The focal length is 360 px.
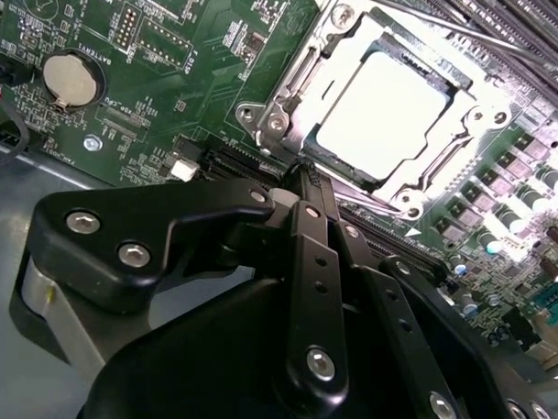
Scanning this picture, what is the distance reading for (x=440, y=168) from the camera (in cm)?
16.4

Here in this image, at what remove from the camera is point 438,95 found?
0.144 metres

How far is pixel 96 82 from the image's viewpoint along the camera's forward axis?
14.4cm

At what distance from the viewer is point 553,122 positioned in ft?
0.518

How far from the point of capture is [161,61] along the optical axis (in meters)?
0.145

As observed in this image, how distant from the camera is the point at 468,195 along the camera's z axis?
17.5 cm

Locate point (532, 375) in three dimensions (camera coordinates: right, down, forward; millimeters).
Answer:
(146, 95, 205)

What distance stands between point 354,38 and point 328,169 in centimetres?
5.5

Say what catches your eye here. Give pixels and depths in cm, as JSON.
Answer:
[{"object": "green motherboard", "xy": [173, 77], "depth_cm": 14.8}, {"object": "cpu", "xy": [378, 112], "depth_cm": 14.8}, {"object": "round coin battery", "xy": [71, 79], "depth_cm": 14.2}]

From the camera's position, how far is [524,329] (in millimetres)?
206

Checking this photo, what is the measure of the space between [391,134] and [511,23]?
5.9cm

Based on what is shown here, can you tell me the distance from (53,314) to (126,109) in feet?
0.340

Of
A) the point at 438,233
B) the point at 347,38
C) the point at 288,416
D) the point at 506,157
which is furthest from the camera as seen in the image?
the point at 438,233

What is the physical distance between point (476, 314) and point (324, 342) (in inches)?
7.48

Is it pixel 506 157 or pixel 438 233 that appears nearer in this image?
pixel 506 157

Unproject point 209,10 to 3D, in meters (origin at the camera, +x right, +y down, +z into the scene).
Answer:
(-0.026, -0.075, 0.136)

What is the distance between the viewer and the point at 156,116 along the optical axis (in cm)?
15.6

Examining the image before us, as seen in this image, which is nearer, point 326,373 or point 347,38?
point 326,373
